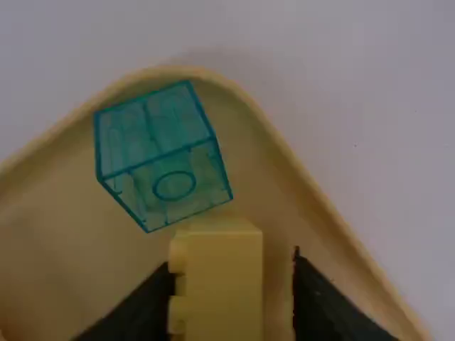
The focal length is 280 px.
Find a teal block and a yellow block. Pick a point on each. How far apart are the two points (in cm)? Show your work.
Teal block: at (153, 146), depth ≈ 7.6 cm
Yellow block: at (223, 285), depth ≈ 7.1 cm
Offset across the image ≈ 4.1 cm
Depth offset = 7.6 - 7.1 = 0.5 cm
Distance = √(offset across the image² + depth offset²) = √(4.1² + 0.5²) = 4.1 cm
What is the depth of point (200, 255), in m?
0.070
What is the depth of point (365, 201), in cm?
11.1
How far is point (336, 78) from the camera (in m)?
0.111
